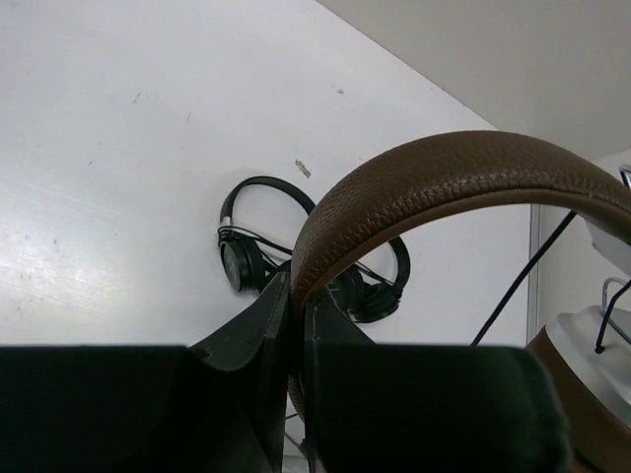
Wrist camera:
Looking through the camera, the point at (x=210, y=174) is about 506 mm away.
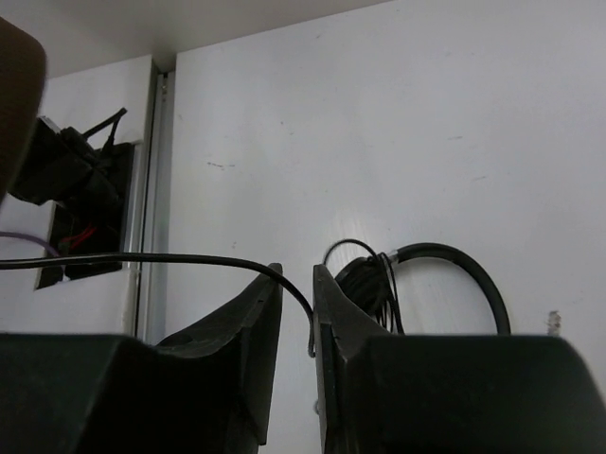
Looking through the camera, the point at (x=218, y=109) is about 547 mm away.
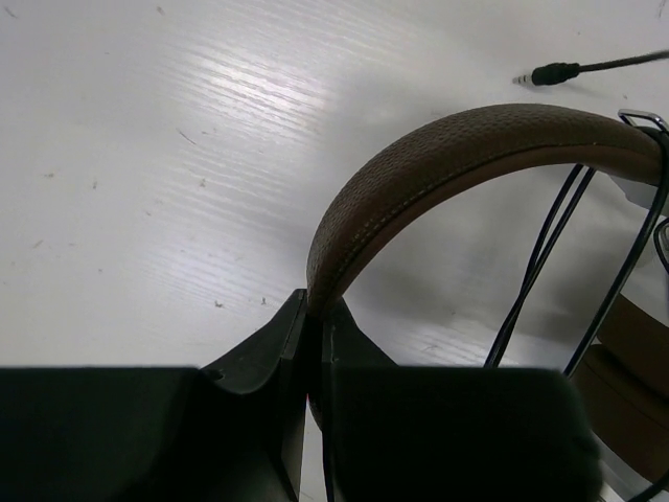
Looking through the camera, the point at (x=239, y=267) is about 224 mm away.
